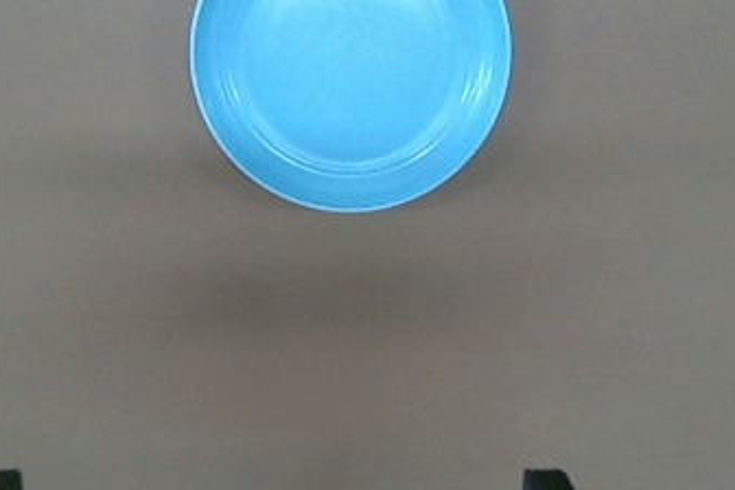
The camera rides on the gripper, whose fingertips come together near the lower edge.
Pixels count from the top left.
Question: I need to center on the blue plate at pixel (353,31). Shift left or right?
Options: right | left
Answer: right

Question: I need the approach-axis distance from the fingertips to the blue plate.
Options: 8 cm | 18 cm | 38 cm | 81 cm
Answer: 38 cm

Question: Vertical misalignment, gripper frame, to the blue plate: how much and which way?
Options: 11 cm down | 11 cm up
Answer: 11 cm up

